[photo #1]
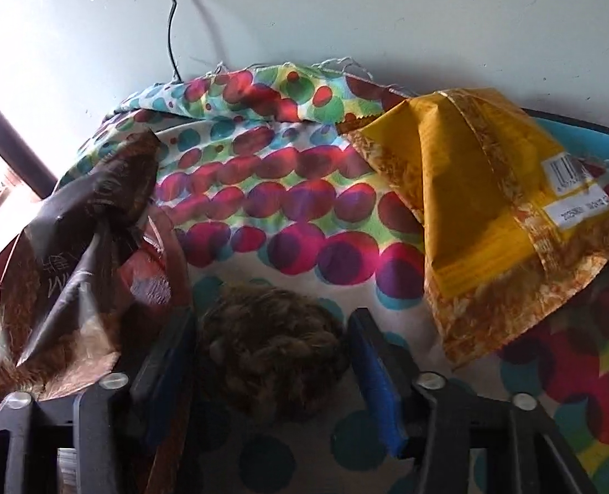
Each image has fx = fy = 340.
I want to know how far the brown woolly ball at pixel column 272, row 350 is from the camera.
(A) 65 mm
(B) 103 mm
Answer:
(B)
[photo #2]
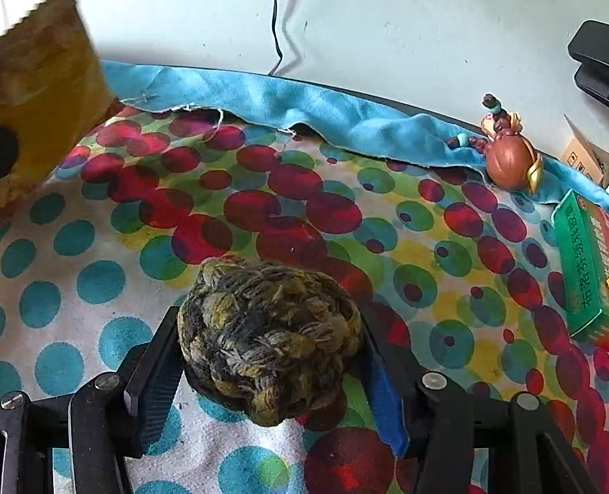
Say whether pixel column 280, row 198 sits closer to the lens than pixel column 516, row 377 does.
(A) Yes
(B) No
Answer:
(B)
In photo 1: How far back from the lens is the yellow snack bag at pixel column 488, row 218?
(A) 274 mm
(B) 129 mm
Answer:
(B)
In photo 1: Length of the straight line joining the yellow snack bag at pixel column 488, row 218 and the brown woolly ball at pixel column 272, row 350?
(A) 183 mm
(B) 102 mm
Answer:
(B)
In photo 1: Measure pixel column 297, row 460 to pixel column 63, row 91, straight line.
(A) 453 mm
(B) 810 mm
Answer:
(B)
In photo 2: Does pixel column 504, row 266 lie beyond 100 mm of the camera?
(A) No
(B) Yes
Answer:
(B)
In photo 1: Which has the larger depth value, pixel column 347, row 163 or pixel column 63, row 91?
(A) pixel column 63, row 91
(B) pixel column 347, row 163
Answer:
(A)
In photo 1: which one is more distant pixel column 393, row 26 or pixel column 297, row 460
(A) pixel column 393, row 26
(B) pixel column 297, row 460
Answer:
(A)
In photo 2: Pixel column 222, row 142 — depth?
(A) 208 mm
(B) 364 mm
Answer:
(A)
